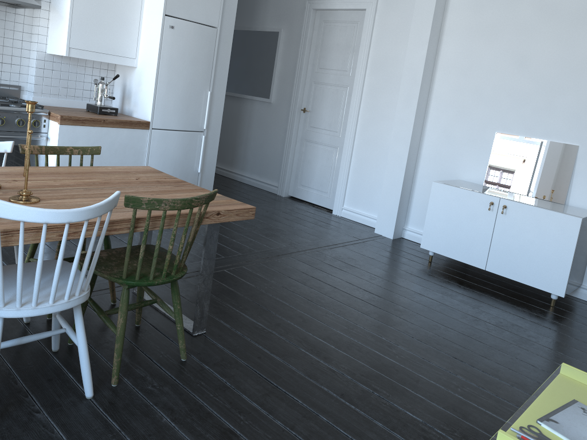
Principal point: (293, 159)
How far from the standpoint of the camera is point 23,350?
7.40 feet

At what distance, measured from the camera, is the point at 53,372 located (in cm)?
214

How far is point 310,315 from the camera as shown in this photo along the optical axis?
3.06 m

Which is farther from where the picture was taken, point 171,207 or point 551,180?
point 551,180

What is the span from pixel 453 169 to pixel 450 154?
15 centimetres

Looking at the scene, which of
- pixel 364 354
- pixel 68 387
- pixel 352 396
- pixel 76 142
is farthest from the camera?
pixel 76 142

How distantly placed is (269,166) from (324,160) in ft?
2.95

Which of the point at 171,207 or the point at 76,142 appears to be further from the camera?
the point at 76,142

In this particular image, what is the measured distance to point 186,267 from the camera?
2.34 m

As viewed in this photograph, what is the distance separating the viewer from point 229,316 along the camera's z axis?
2.89 m

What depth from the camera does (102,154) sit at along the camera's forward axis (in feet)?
13.7

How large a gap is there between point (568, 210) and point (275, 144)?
3941 millimetres

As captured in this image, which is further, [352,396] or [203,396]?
[352,396]

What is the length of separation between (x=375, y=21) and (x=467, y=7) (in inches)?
41.1

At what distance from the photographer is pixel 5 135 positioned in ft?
12.4

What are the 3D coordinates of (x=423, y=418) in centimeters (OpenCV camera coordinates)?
(57, 113, 220)

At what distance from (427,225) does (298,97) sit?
2.50m

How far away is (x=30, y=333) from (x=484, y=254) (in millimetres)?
3328

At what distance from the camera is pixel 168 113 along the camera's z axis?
4539 mm

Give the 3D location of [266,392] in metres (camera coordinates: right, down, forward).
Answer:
(-0.12, 1.03, 2.23)

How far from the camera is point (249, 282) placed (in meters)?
3.45

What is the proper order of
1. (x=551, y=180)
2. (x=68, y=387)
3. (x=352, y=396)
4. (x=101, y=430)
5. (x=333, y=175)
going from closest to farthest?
(x=101, y=430) → (x=68, y=387) → (x=352, y=396) → (x=551, y=180) → (x=333, y=175)

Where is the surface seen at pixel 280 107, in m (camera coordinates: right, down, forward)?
(-0.17, -0.67, 6.51)
